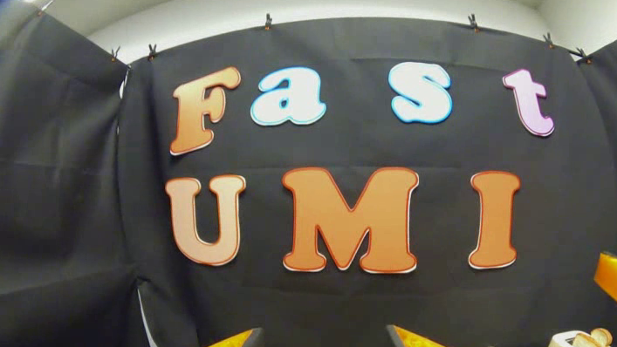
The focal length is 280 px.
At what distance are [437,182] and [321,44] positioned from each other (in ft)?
2.087

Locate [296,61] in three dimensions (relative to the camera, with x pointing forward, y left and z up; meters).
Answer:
(0.876, 0.045, 0.434)

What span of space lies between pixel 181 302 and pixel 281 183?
0.699m

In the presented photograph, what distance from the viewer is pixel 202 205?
2.796ft

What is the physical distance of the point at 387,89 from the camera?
77.4 cm

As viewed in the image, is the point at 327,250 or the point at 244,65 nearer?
the point at 327,250

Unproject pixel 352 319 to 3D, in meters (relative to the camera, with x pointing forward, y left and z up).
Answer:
(0.667, -0.119, -0.457)

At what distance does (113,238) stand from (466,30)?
61.98 inches

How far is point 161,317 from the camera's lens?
891 mm

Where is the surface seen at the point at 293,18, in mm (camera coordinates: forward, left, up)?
(1022, 71, 758)

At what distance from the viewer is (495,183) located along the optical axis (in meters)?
0.648

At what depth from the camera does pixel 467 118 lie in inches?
27.83

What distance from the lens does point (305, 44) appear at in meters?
0.881

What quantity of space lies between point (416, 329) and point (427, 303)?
94 millimetres

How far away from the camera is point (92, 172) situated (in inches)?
31.80

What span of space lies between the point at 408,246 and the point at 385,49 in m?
0.698

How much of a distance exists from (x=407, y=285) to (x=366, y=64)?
0.757 m

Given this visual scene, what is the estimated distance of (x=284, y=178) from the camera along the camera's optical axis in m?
0.781

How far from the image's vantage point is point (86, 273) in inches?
26.08

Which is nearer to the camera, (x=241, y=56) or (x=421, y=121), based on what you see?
(x=421, y=121)

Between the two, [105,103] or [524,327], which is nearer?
[524,327]
